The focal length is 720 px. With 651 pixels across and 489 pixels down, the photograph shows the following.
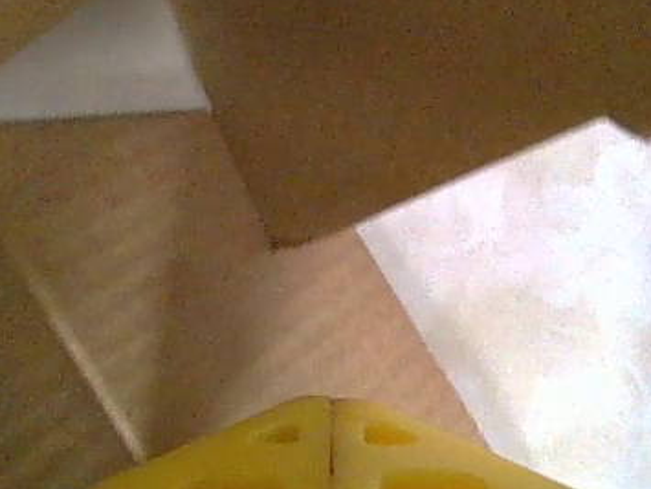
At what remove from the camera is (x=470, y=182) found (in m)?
0.135

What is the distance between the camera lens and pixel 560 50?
6.4cm

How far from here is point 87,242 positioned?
97 mm

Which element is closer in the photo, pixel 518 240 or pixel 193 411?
pixel 193 411

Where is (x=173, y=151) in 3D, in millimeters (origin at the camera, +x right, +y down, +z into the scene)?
(-22, -14, 106)

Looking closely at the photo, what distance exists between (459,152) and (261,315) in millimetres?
44

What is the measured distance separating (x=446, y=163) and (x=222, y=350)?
44 mm

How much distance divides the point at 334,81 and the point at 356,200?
0.016 metres

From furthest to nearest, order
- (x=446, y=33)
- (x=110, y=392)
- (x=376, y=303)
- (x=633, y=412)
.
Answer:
(x=633, y=412) → (x=376, y=303) → (x=110, y=392) → (x=446, y=33)

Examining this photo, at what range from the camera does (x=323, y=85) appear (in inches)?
3.43

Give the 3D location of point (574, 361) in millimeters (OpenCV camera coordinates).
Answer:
(47, 22, 140)

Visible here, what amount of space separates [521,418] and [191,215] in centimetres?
6.9

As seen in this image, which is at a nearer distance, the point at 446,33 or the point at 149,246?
the point at 446,33

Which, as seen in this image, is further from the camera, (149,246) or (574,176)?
(574,176)

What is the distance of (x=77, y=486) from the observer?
9.1 cm

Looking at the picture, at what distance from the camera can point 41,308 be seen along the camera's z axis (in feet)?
0.304

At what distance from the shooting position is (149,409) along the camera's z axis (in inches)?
3.83

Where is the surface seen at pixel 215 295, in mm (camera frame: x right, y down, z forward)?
(-16, 7, 105)

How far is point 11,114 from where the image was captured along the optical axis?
95 mm

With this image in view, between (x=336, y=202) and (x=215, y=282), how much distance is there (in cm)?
2.3

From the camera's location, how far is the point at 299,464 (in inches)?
2.96

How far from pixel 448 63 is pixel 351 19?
0.013 m

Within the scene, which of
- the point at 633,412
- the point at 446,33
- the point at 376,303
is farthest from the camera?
the point at 633,412
